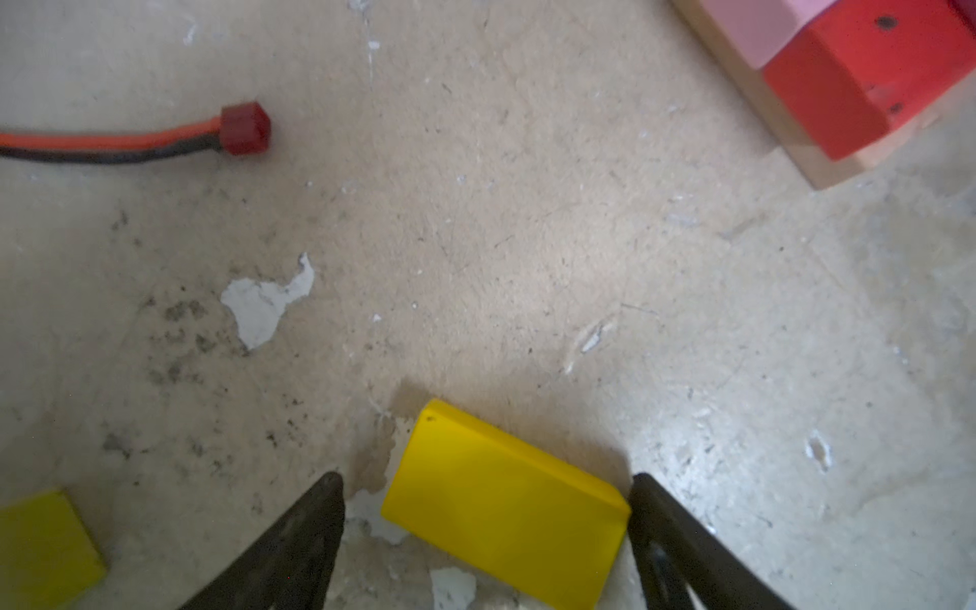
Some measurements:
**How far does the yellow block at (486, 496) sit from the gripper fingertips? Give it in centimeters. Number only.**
0.9

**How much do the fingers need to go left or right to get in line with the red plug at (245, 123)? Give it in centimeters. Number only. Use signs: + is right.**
-7.0

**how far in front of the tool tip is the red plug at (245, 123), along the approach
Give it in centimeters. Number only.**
5.3

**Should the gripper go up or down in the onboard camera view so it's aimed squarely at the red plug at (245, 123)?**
up

